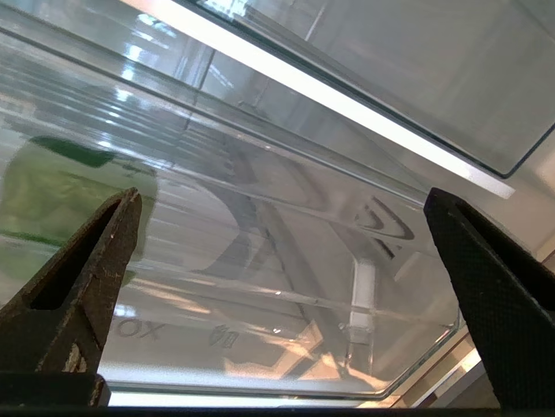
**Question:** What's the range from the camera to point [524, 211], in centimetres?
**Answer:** It's roughly 23.7cm from the lens.

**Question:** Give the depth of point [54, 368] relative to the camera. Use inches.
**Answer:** I'd estimate 2.5in.

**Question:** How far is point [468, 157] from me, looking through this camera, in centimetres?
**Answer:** Roughly 23.3cm.

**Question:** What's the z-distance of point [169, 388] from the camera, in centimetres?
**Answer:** I'd estimate 22.9cm.

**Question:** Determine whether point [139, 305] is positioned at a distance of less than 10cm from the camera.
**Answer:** No

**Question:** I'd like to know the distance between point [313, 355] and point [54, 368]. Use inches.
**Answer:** Around 9.6in, point to point.

